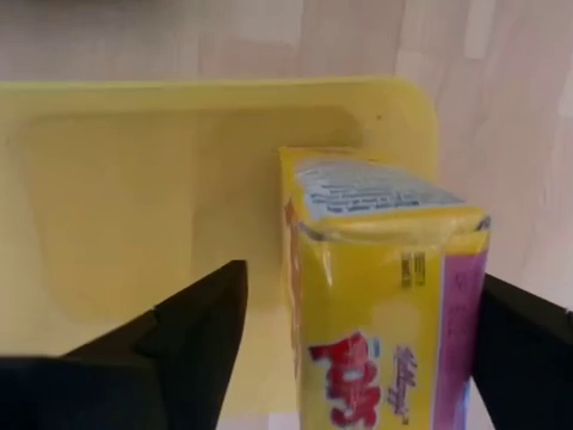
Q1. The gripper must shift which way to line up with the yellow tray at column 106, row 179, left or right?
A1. Left.

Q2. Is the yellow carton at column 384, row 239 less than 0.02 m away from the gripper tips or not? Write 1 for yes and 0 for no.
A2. 0

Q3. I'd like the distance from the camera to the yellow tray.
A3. 0.190 m.

